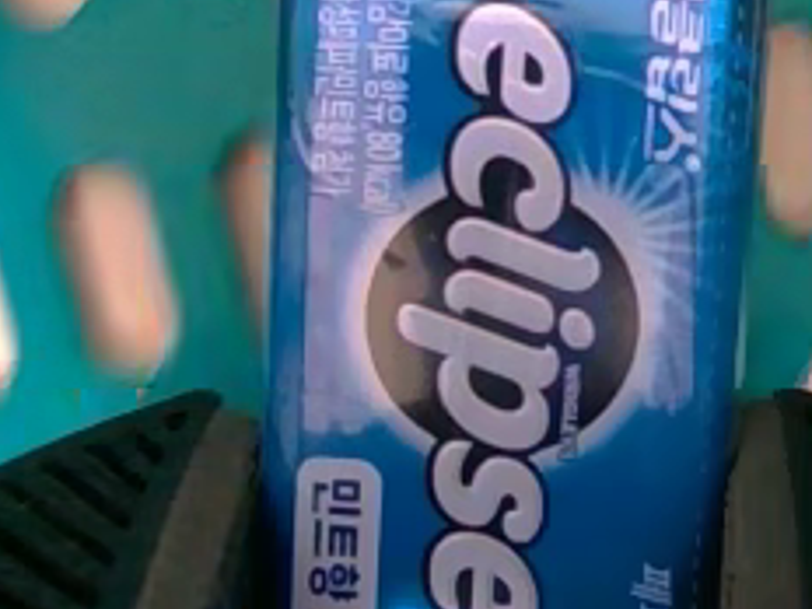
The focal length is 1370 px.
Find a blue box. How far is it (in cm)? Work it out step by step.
Pixel: (519, 43)
Edge pixels: (270, 318), (731, 345)
Size in the image = √((731 − 270)² + (345 − 318)²) = 462 px
Actual size ≈ 3.8 cm
Depth = focal length × actual size ÷ size in the image = 1370 × 3.8 ÷ 462 = 11.3 cm
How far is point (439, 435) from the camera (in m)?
0.111
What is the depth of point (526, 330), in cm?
11.0
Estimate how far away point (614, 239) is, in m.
0.109
